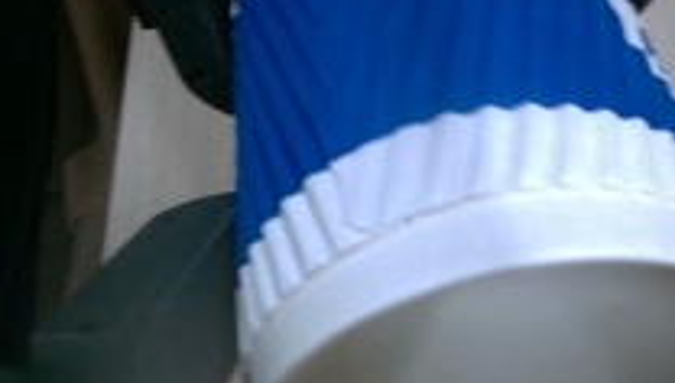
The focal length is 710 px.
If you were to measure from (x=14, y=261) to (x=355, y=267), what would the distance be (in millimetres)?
195

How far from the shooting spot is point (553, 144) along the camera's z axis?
0.070m

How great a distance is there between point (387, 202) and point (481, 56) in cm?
2.0

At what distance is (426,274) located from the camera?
0.219 feet

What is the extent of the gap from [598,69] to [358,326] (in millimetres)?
40

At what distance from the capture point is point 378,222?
7.1 centimetres

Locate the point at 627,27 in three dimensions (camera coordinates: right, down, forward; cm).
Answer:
(3.8, -2.2, 8.8)

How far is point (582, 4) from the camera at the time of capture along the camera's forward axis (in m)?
0.086

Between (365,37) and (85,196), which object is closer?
(365,37)

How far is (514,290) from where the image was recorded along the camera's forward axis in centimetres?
7.0

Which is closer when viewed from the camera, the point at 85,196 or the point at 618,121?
the point at 618,121

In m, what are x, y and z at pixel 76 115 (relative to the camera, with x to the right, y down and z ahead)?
(-0.089, -0.026, 0.256)

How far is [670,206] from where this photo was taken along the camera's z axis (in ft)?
0.229

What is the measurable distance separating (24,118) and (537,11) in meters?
0.210

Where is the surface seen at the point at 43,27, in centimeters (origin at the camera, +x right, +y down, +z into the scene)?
(-10.1, -5.7, 25.9)

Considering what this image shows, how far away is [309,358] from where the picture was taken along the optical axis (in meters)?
0.072

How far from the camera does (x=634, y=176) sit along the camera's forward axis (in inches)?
2.75

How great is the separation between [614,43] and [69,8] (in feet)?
0.744

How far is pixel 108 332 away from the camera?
6.8cm

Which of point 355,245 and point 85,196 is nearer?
point 355,245

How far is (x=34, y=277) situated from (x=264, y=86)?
0.176 metres
